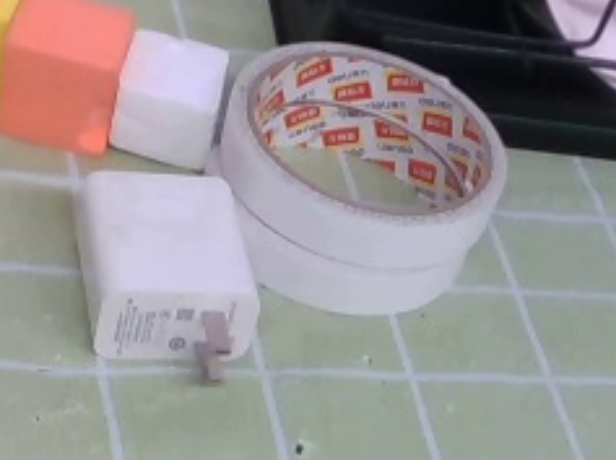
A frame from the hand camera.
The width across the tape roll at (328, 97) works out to 3.5 inches.
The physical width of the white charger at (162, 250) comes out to 1.9 inches.
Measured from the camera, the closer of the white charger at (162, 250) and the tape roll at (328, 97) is the white charger.
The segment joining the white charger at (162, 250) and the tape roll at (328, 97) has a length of 4.5 inches.
